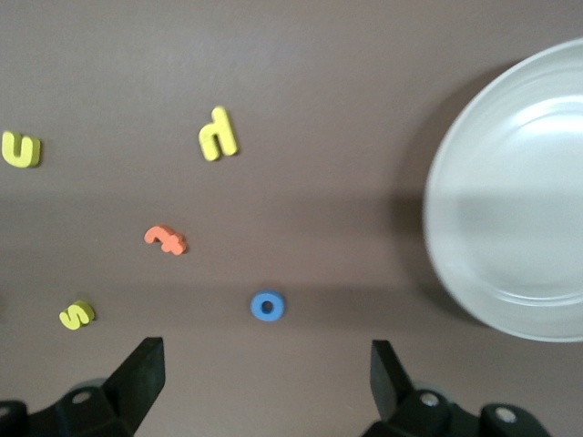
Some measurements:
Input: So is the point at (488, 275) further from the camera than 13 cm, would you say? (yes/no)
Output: yes
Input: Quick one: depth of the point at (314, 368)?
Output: 29.5 cm
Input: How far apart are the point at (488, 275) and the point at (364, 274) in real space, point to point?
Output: 8.9 cm
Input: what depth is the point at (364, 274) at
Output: 27.3 cm
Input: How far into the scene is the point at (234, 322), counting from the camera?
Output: 29.1 cm
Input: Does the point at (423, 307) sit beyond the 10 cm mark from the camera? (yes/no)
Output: yes
